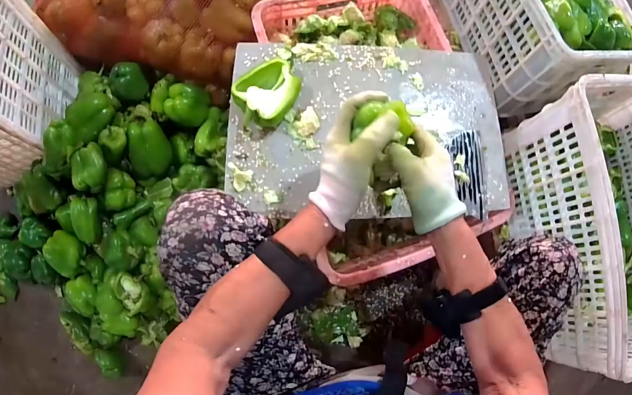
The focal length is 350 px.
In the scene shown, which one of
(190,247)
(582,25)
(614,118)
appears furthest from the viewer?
(614,118)

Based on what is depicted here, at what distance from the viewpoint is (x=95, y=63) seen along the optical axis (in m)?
0.69

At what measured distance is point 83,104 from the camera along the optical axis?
23.70 inches

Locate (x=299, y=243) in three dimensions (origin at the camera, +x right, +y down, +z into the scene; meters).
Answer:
(-0.016, 0.045, 0.346)

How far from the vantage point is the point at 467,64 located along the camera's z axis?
56.8 cm

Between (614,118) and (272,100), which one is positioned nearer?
(272,100)

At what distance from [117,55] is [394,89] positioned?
0.61 m

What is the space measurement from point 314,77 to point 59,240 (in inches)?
23.92

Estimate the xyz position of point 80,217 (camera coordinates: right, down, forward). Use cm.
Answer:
(-46.3, 6.2, 58.3)

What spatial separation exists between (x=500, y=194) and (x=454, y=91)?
0.20 meters

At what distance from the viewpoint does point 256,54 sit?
0.55 meters

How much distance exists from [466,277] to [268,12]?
1.833 feet

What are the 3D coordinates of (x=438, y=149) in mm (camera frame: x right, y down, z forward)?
(133, -50, 366)

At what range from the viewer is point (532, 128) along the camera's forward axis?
534mm

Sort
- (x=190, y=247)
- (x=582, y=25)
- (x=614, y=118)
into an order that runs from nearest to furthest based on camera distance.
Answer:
(x=190, y=247) → (x=582, y=25) → (x=614, y=118)

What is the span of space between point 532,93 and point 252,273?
601 mm

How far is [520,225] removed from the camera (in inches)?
24.70

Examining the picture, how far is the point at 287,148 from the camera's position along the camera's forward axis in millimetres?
531

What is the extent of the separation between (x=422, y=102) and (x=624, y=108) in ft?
1.71

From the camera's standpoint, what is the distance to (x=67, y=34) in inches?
23.92

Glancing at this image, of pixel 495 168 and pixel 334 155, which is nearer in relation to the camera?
pixel 334 155

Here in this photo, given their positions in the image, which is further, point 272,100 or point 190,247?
point 272,100

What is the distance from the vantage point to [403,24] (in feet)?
2.18
